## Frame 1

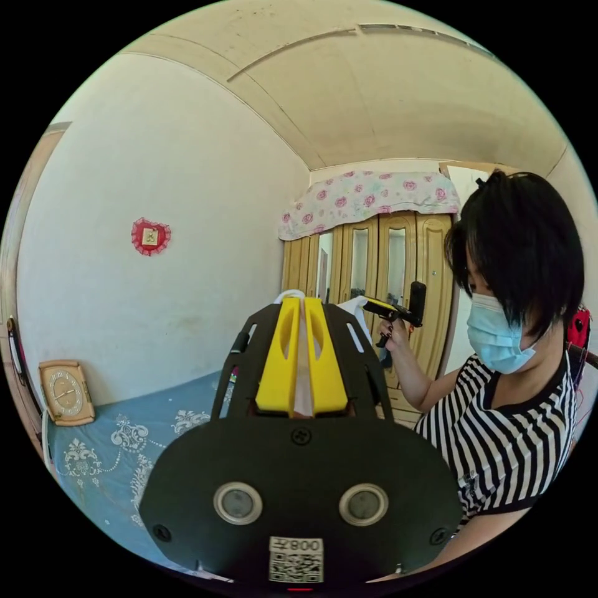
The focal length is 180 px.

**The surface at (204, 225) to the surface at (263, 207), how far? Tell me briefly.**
0.75 m

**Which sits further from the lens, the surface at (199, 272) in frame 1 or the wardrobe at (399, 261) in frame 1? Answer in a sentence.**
That would be the wardrobe at (399, 261) in frame 1.

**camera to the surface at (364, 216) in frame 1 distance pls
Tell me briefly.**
Looks like 1.54 m.

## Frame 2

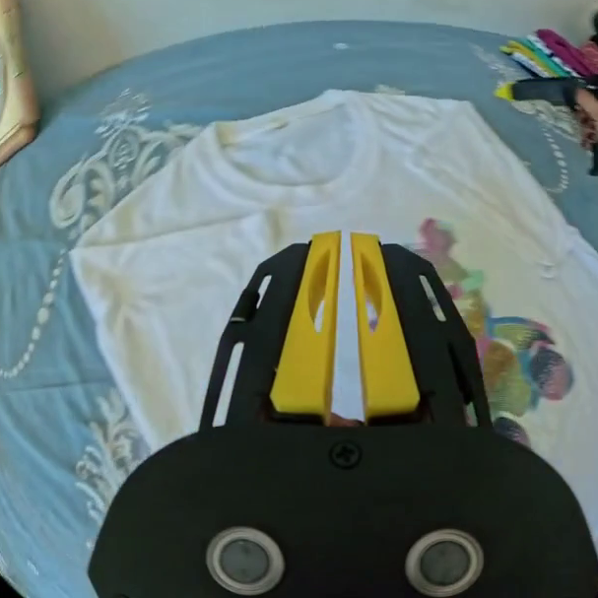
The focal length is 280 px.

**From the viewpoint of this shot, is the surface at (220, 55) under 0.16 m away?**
No.

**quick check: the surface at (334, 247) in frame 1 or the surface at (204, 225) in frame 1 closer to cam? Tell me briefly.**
Looks like the surface at (204, 225) in frame 1.

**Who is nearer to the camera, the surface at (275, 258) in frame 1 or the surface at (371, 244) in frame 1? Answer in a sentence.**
The surface at (371, 244) in frame 1 is nearer the lens.

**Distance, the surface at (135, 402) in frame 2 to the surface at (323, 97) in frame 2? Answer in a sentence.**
I get 0.42 m.

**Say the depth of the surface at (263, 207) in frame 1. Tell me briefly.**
Around 1.72 m.

